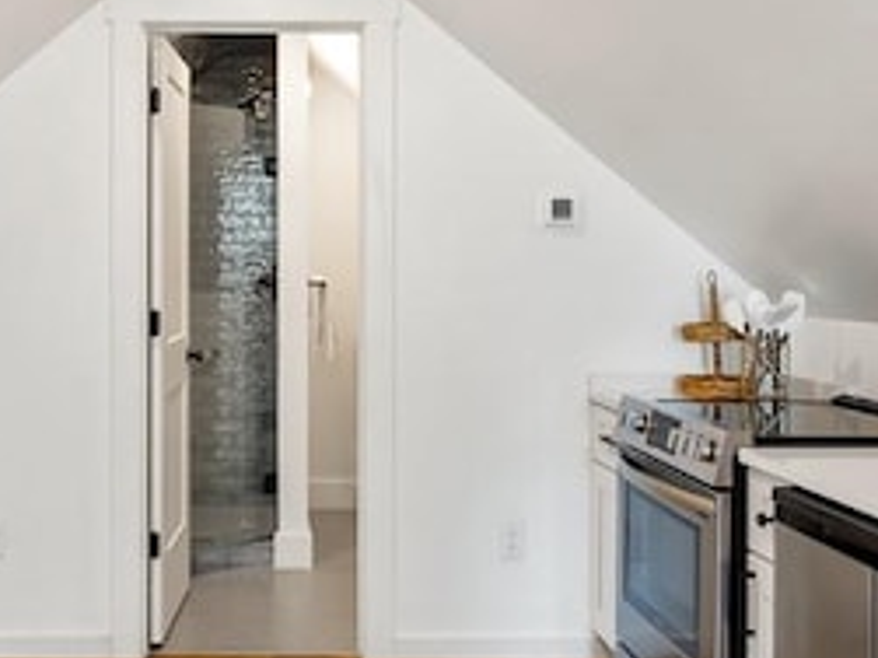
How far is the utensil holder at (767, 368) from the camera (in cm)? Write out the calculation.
Endpoints: (769, 328), (769, 400)
Physical span ≈ 19.4 cm
Apparent span = 400 − 328 = 72 px
Focal length ≈ 1160 px
Distance from the camera = focal length × physical span ÷ apparent span = 1160 × 19.4 ÷ 72 = 312.6 cm
